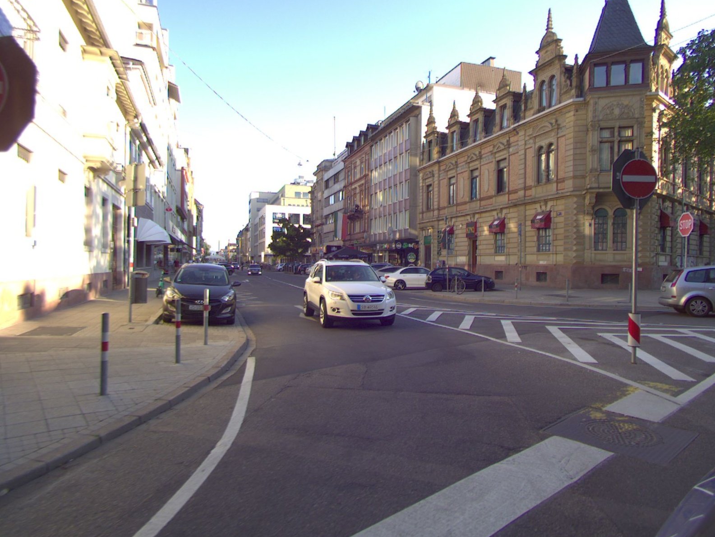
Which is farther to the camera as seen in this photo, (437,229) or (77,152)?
(437,229)

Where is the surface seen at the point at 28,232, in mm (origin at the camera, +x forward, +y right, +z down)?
(10050, -7507, -791)

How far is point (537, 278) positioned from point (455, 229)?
407 inches

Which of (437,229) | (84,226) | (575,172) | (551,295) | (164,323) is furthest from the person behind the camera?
(437,229)

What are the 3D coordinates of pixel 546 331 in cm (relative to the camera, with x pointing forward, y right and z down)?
(994, 415, 132)

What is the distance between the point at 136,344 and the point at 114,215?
15815 millimetres

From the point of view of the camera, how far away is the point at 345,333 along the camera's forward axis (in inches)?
380

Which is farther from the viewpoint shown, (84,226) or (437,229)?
(437,229)

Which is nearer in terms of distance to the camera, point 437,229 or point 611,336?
point 611,336

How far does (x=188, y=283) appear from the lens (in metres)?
11.2

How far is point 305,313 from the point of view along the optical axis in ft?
44.0

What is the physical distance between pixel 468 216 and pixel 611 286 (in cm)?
1278

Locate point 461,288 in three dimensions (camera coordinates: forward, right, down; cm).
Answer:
(2664, 613, 112)

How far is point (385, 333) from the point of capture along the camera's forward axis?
31.4 feet

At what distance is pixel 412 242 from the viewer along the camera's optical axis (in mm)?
42427

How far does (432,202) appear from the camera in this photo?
40136 mm

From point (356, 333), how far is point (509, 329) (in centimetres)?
338

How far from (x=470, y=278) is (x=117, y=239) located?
18244mm

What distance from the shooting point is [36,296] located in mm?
10192

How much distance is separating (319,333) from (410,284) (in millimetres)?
19135

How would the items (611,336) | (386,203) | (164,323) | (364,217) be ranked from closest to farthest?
1. (611,336)
2. (164,323)
3. (386,203)
4. (364,217)

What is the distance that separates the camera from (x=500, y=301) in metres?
18.8

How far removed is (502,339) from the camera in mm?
8781
